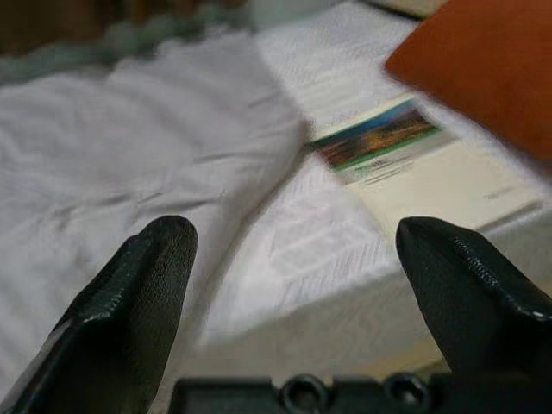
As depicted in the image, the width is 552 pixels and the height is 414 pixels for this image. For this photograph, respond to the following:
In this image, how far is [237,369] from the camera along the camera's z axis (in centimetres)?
41.0

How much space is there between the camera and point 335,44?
0.879 metres

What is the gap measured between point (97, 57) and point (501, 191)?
3.404 ft

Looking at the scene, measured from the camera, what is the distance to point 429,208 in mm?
448

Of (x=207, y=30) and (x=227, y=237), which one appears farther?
(x=207, y=30)

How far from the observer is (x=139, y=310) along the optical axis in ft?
0.216

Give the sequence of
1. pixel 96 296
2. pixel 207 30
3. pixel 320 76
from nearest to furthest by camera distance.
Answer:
pixel 96 296 < pixel 320 76 < pixel 207 30

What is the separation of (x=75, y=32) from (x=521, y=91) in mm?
945

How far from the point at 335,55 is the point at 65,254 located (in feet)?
2.338

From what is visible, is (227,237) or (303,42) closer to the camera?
(227,237)

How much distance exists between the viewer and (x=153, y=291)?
7.2 centimetres

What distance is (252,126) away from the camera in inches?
24.67

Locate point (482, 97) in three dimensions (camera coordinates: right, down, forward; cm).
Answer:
(30.0, -15.7, 51.0)

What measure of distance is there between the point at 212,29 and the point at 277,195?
73.6cm

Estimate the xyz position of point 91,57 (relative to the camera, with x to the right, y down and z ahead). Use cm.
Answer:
(-52.0, -41.3, 98.0)

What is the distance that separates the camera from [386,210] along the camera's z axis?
0.456 metres

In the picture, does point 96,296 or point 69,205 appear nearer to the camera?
point 96,296

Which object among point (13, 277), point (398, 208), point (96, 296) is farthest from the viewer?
point (398, 208)

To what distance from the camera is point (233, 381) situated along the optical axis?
52 millimetres

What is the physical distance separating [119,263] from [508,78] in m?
0.570

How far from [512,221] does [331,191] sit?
0.225 meters

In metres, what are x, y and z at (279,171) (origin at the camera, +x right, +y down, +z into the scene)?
(0.003, -0.047, 0.498)

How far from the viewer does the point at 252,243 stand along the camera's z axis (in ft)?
1.459
